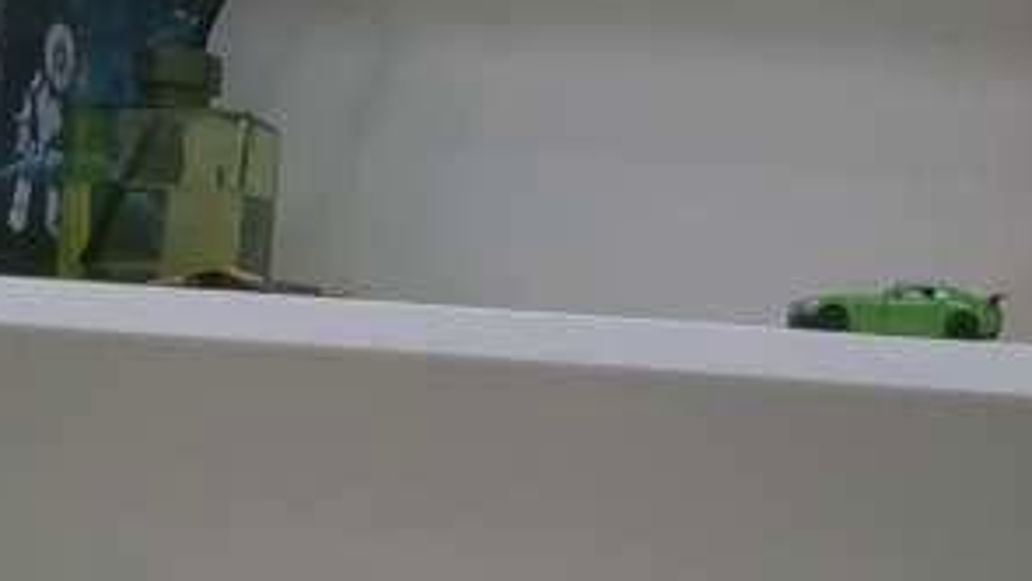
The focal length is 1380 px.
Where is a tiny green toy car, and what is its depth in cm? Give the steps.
Location: (907, 309)
Edges: (788, 311), (1002, 311)
Size in the image = 1002 - 788 = 214 px
Physical size: about 8.1 cm
Depth = focal length * physical size / size in the image = 1380 * 8.1 / 214 = 52.2 cm
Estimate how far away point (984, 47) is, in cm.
71.7
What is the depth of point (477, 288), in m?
0.743
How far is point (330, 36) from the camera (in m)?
0.748
